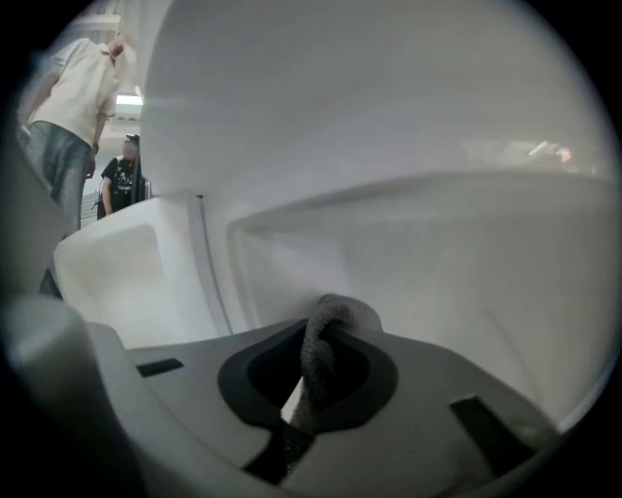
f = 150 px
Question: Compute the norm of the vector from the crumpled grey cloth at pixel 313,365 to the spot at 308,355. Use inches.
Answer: It's about 0.3 in.

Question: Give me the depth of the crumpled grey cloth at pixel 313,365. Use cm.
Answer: The crumpled grey cloth at pixel 313,365 sits about 7.8 cm away.

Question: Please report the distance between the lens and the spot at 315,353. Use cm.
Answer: Roughly 8.0 cm.

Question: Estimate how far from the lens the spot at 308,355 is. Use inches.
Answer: The camera is 3.1 in from the spot at 308,355.

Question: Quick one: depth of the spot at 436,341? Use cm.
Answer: 14.2 cm, roughly.

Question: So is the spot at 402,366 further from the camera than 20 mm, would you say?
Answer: yes

